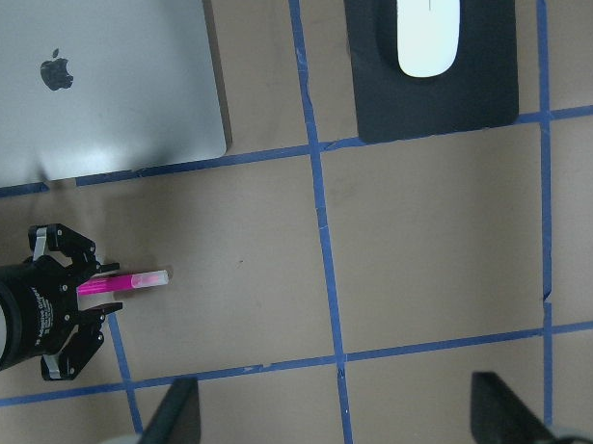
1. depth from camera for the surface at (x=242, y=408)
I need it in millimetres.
Approximately 514 millimetres.
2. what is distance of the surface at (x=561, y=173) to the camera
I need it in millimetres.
It's about 460 millimetres away.
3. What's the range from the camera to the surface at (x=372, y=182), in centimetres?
Roughly 46.0 centimetres.
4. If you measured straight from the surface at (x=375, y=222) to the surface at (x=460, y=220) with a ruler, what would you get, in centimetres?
About 8.9 centimetres.
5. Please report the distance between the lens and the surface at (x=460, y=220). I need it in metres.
Roughly 0.469 metres from the viewpoint.
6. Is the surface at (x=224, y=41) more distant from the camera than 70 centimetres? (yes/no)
No.
